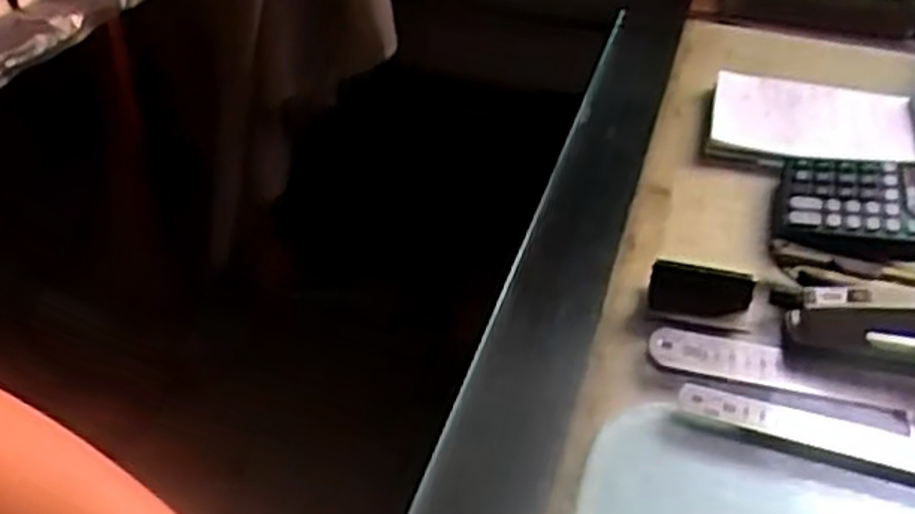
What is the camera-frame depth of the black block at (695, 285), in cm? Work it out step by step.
Edge pixels: (648, 284), (752, 299)
Actual span parallel to the image plane ~ 7.7 cm
Span in the image = sqrt((752 - 648)**2 + (299 - 284)**2) = 105 px
Focal length ~ 970 px
Distance = focal length * actual span / span in the image = 970 * 7.7 / 105 = 71.1 cm
